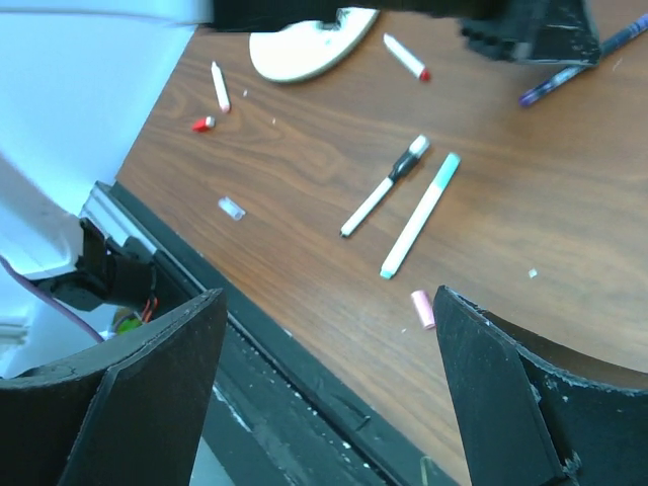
**Question:** What direction, left or right, puts the gripper in line with the round plate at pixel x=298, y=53?
**Answer:** left

**Question:** The dark purple pen within 10 centimetres of the fingers' ends?
**Answer:** no

